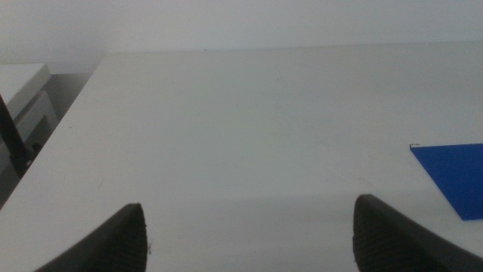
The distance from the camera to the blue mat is 33.5 centimetres.
